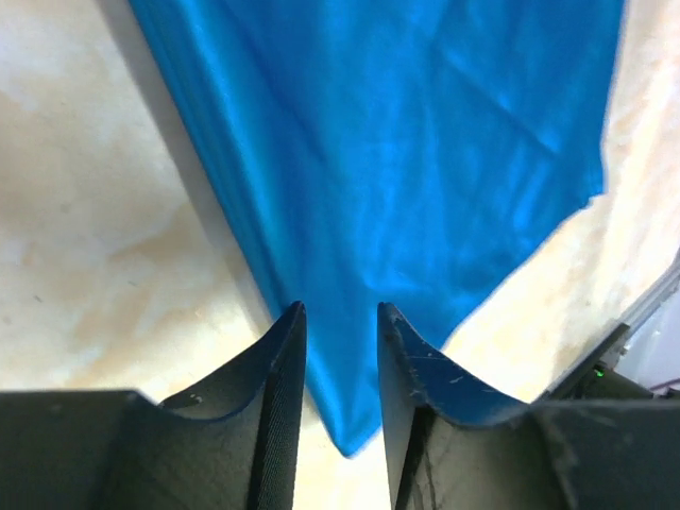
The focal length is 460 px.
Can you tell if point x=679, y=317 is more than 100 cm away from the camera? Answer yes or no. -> no
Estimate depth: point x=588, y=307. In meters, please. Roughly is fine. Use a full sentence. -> Measured from the camera, point x=588, y=307 is 0.44 m away.
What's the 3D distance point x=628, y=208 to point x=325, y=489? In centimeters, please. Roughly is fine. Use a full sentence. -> Taking depth into account, point x=628, y=208 and point x=325, y=489 are 35 cm apart.
